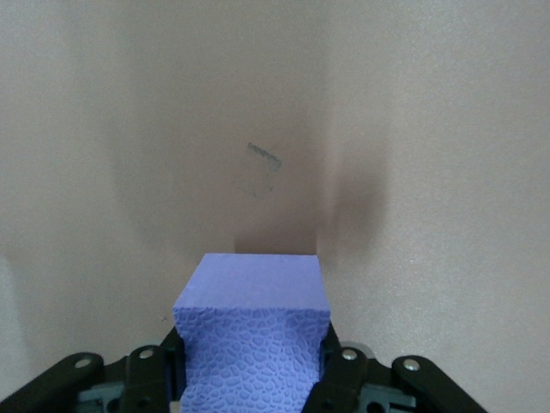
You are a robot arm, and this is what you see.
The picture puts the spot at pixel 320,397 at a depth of 8.6 cm.
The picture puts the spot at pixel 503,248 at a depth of 15.9 cm.
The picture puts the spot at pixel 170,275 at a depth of 19.8 cm.
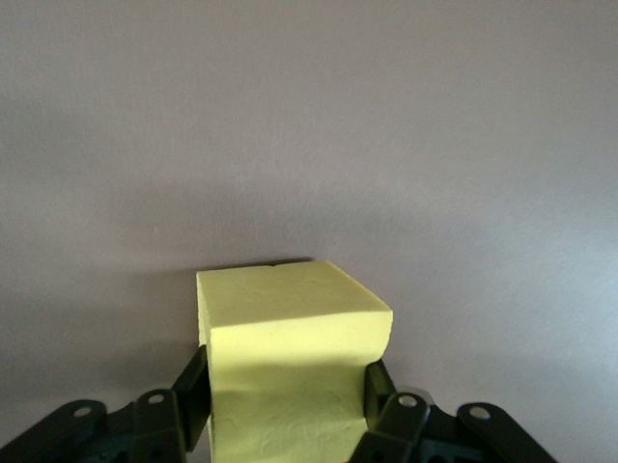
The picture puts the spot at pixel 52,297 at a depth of 14.6 cm.
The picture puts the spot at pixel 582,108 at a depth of 24.9 cm.
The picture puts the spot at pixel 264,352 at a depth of 11.8 cm.
